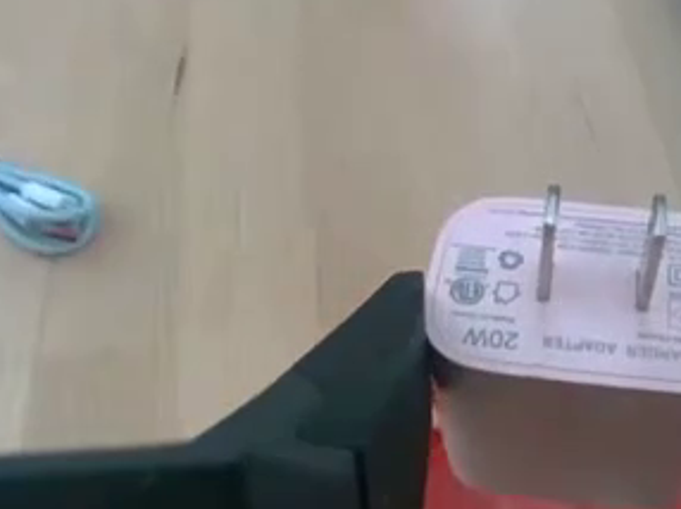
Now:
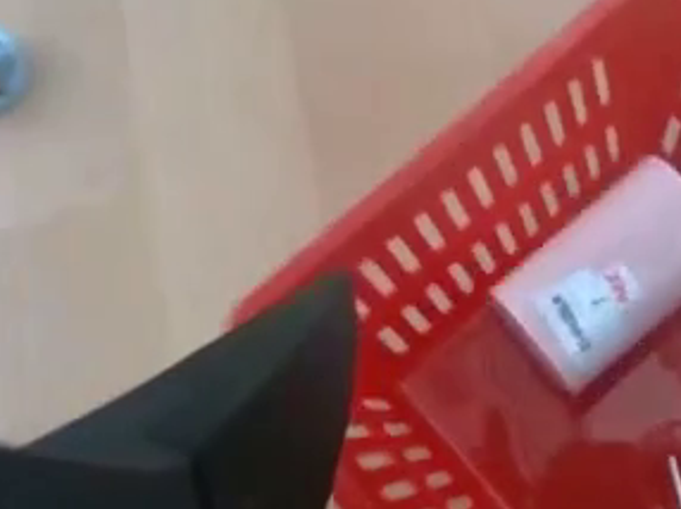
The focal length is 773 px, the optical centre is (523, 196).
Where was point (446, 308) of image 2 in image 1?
hidden
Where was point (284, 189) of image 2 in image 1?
[293, 351]
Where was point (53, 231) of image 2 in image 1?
[96, 361]
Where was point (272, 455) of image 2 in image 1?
on the gripper
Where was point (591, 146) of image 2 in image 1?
hidden
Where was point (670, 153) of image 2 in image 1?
hidden
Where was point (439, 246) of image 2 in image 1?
hidden
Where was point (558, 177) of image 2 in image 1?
hidden
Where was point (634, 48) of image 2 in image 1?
hidden
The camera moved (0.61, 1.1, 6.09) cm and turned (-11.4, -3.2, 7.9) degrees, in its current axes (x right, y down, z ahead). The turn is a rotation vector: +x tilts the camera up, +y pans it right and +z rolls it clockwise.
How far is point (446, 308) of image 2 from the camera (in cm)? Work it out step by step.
Same point in image 1: hidden, so can't triangulate
Depth by eye: about 17.7 cm
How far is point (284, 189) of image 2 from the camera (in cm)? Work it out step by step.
Same point in image 1: (293, 351)
Lens distortion: small
Corrected for the turn = (293, 351) rotated by (11.4, 3.2, -7.9) degrees = (356, 220)
Parallax in x = 356 - 284 = 72 px
Pixels from centre = 356 - 523 = -167 px
Depth = (focal length * move right - pixels from centre * move ahead) / parallax = (773 * 0.61 - (-167) * 6.09) / 72 = (471.53 - (-1017.03)) / 72 = 1488.56 / 72 = 20.7 cm
